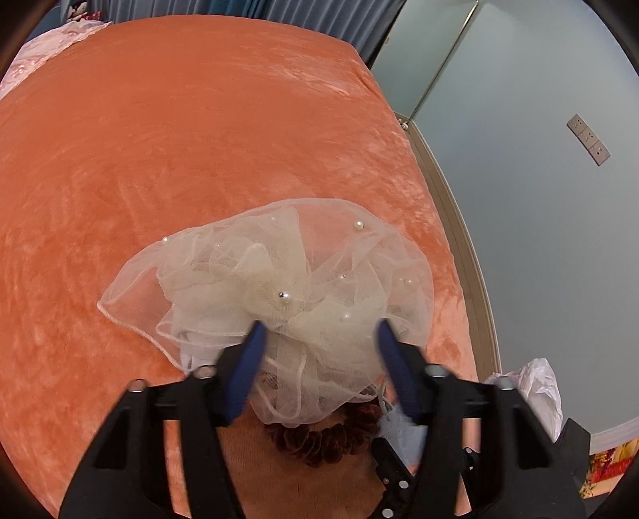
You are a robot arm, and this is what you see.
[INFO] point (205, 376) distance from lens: 71 millimeters
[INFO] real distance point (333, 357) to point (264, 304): 41 millimeters
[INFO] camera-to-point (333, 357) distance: 112 millimeters
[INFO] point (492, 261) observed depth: 969 millimeters
